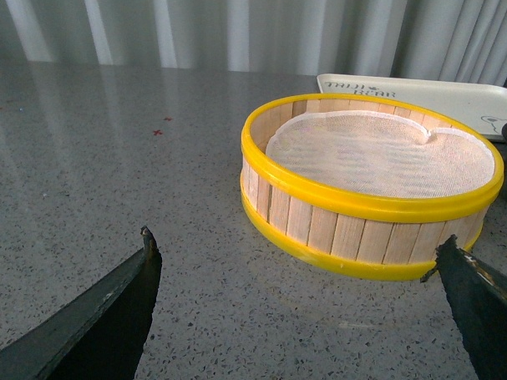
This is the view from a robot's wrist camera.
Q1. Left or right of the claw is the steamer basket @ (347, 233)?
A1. Looks like right.

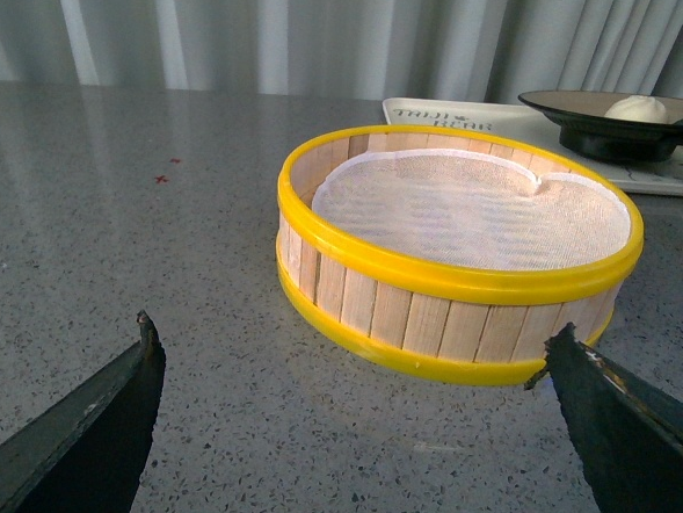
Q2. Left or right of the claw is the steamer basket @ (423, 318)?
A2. Looks like right.

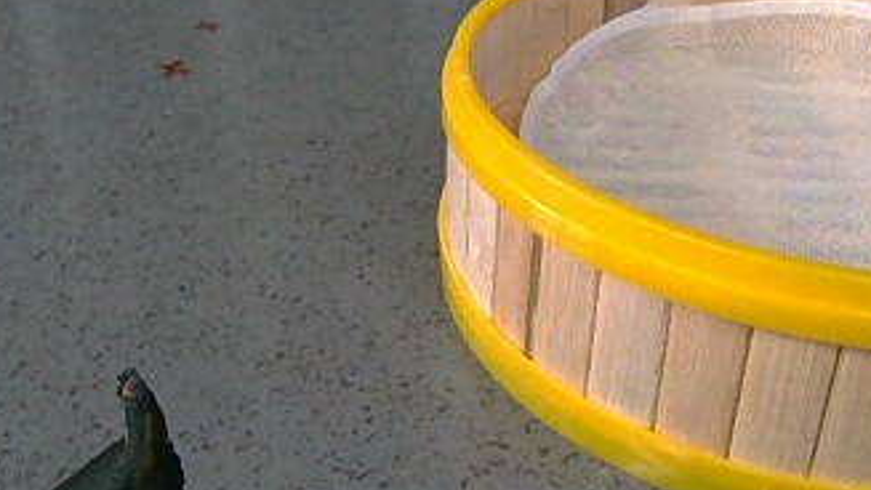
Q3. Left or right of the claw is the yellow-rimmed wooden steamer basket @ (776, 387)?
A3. Looks like right.

